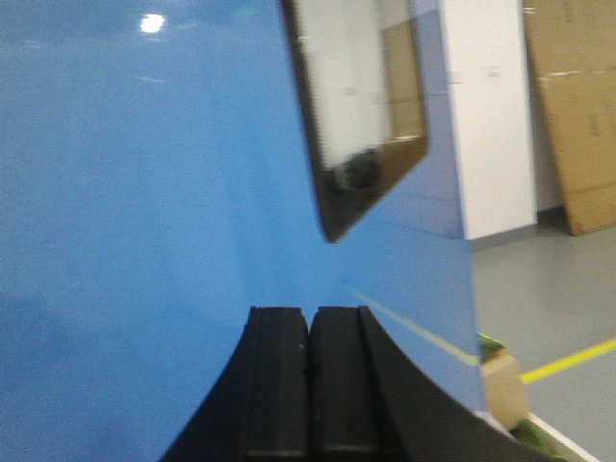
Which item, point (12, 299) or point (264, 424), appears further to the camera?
point (12, 299)

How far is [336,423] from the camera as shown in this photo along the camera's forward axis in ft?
0.241

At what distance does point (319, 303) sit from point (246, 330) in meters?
0.315

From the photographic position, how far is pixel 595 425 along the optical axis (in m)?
1.766

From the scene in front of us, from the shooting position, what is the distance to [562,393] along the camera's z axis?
1970mm

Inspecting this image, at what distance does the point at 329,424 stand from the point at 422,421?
14 millimetres

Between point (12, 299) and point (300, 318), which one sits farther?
point (12, 299)

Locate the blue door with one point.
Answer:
(145,192)

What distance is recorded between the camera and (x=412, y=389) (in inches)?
2.98

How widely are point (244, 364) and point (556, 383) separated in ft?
7.630

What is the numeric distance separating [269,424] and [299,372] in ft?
0.048

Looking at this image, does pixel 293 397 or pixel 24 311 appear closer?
pixel 293 397

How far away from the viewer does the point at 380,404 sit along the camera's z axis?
73 millimetres

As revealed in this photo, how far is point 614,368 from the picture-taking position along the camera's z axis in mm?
2071

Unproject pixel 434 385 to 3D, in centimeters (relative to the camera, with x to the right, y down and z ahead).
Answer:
(2.1, 2.8, 7.9)

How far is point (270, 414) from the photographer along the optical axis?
0.237ft

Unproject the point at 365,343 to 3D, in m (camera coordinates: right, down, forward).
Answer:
(0.011, 0.024, 0.091)

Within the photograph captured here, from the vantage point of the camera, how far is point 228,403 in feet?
0.244
